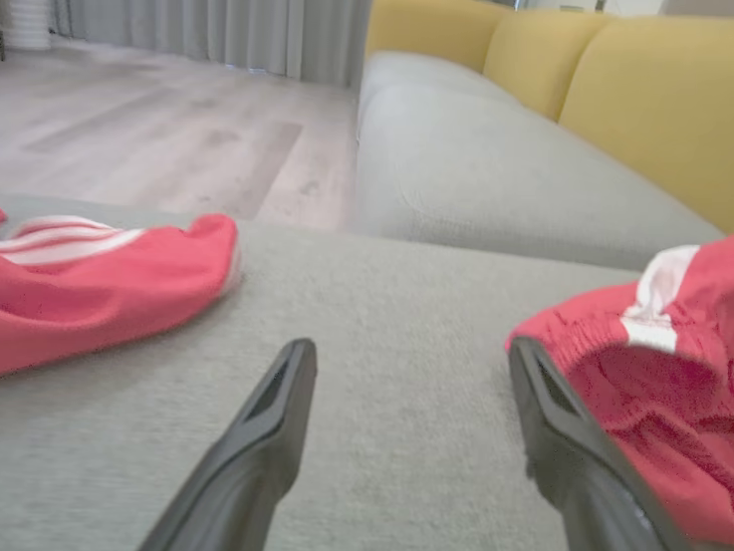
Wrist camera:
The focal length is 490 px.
Okay, the surface at (438,257) versus the surface at (470,427): which one's closer to the camera? Return JSON. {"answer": "surface at (470,427)"}
Okay, the surface at (391,52) versus the surface at (325,28): which one's closer to the camera? Return JSON. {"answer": "surface at (391,52)"}
Okay, the surface at (204,144) versus the surface at (293,404): which one's closer to the camera? Return JSON. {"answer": "surface at (293,404)"}
distance the surface at (293,404) and the surface at (325,28)
Give it in metres. Return JSON. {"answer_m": 3.73}
